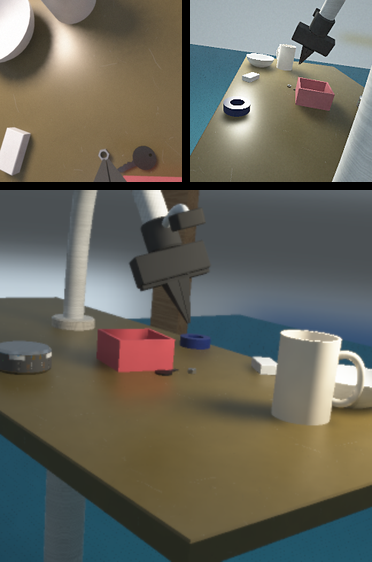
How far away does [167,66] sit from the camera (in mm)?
216

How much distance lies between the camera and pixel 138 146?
208 millimetres

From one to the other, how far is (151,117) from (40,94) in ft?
0.552

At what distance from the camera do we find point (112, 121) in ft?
0.736

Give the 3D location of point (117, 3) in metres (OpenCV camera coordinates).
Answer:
(0.040, -0.132, 0.250)

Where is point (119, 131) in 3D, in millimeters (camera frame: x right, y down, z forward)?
(38, 54, 220)

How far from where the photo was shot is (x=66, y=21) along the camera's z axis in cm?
26.0

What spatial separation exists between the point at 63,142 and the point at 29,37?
0.165 meters

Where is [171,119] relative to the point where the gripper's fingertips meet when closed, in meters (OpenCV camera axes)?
(0.086, -0.023, 0.067)

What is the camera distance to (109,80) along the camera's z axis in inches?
9.25

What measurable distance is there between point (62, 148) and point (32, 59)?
0.500 feet

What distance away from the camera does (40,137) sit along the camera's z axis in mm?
251

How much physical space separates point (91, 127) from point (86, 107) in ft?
0.096

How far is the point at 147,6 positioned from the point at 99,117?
0.561 ft

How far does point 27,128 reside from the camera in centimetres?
26.0

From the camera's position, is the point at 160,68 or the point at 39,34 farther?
the point at 39,34

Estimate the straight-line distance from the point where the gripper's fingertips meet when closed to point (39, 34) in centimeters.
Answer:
23.4

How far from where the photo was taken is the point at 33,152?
0.251m

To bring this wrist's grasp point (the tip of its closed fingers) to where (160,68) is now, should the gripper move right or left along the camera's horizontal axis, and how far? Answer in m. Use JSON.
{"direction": "right", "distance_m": 0.078}

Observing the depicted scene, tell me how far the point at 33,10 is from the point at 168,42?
0.231 m

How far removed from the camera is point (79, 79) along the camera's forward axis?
0.248 m

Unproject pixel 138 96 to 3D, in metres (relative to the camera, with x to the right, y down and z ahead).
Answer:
(0.063, 0.008, 0.220)
